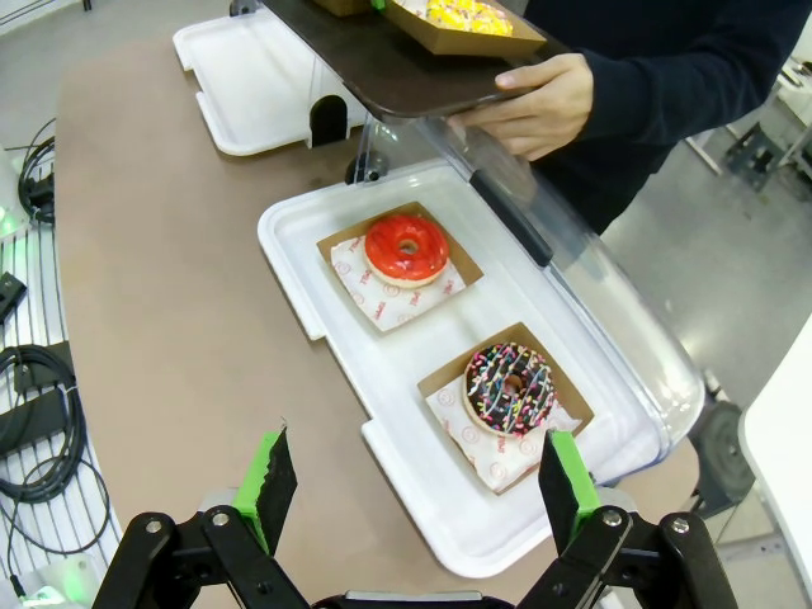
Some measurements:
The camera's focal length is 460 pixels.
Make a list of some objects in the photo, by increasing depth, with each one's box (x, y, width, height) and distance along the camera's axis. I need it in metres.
white plastic tray: [258, 162, 400, 415]; 0.385 m
brown cardboard food tray: [383, 0, 163, 57]; 0.392 m
chocolate donut with sprinkles: [463, 343, 93, 93]; 0.431 m
coiled black cable: [0, 345, 112, 234]; 0.449 m
brown cardboard food tray: [417, 322, 177, 172]; 0.450 m
red glazed donut: [364, 214, 85, 74]; 0.504 m
brown cardboard food tray: [317, 202, 166, 86]; 0.506 m
coiled black cable: [18, 118, 38, 107]; 0.639 m
white plastic tray: [173, 8, 194, 148]; 0.671 m

